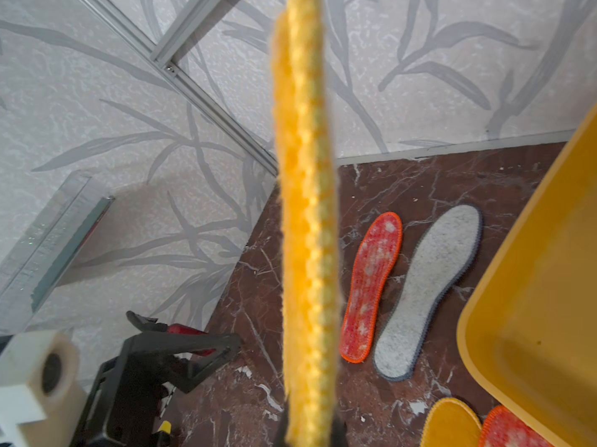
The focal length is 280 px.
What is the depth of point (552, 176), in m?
0.296
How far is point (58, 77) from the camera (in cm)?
56.4
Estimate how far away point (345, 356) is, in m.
0.432
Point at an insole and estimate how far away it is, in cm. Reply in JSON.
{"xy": [449, 242], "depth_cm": 40.6}
